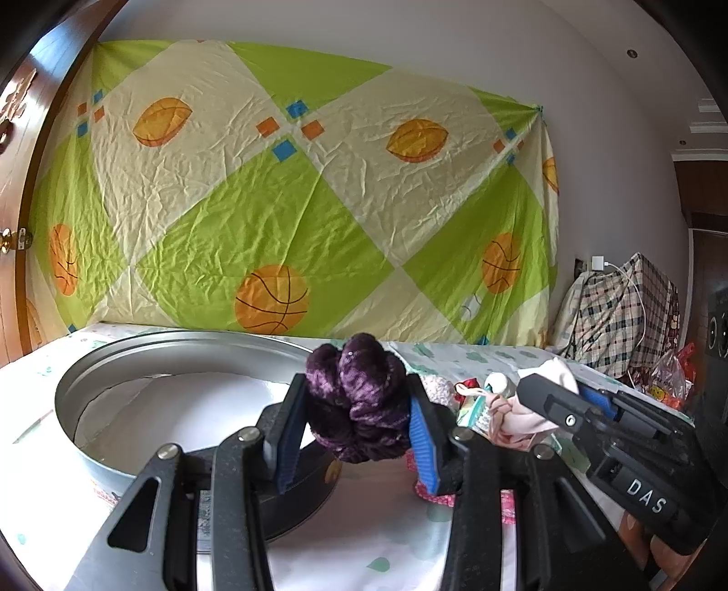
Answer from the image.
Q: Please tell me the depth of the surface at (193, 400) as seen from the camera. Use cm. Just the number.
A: 26.1
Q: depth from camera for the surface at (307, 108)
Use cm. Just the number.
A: 44.6
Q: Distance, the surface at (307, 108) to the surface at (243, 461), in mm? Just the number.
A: 594
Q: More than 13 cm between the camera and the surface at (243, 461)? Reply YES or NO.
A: NO
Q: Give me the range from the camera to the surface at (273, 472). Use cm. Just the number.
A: 6.7
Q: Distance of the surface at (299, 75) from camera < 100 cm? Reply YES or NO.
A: YES
